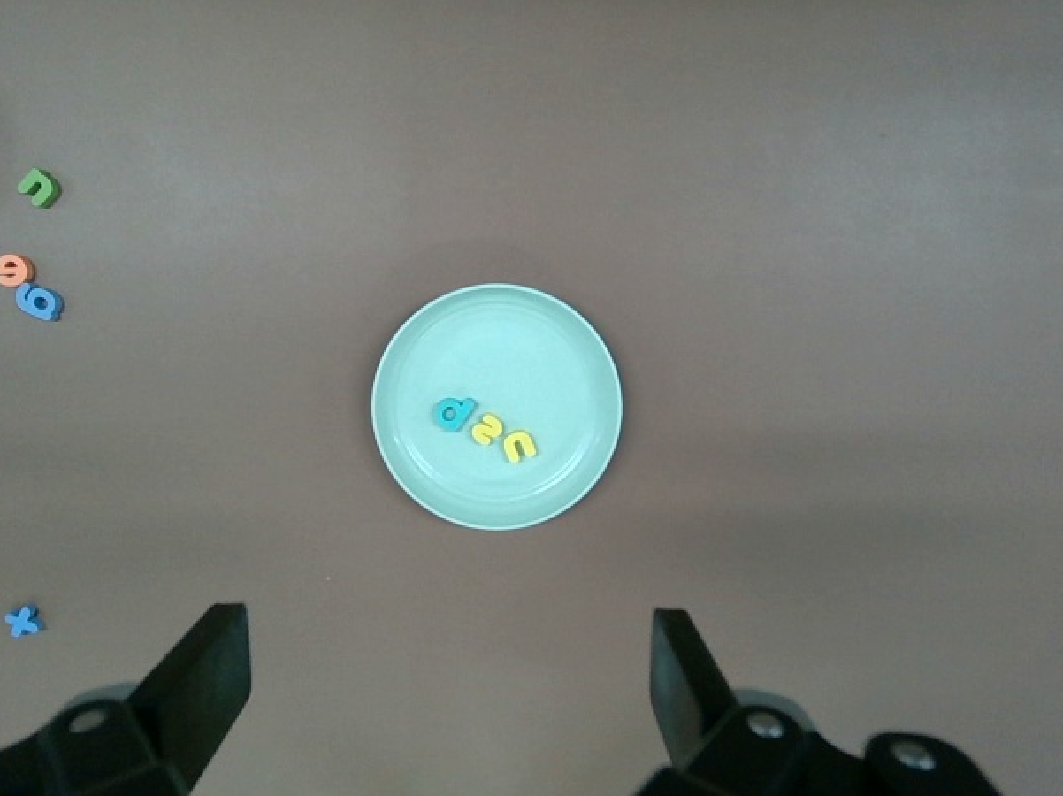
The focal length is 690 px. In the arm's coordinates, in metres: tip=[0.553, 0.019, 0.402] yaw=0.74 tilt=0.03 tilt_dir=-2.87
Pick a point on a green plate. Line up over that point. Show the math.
Green plate: pixel (515, 345)
Spot straight below the gripper: (496, 396)
Gap right in the image ≈ 0.017 m
Gap up in the image ≈ 0.042 m
Image right, in the arm's axes = (cos(yaw), sin(yaw)) = (cos(0.74), sin(0.74)) = (0.738, 0.674)
Image up, in the arm's axes = (-sin(yaw), cos(yaw)) = (-0.674, 0.738)
Move = gap right × image right + gap up × image up = 0.017 × (0.738, 0.674) + 0.042 × (-0.674, 0.738) = (-0.016, 0.042) m
Target = tip + move = (0.553, 0.019) + (-0.016, 0.042) = (0.537, 0.061) m
Length of the move = √((-0.016)² + 0.042²) = 0.045 m
Lined up before the move (within 0.02 m)? 0.045 ≥ 0.02, so no
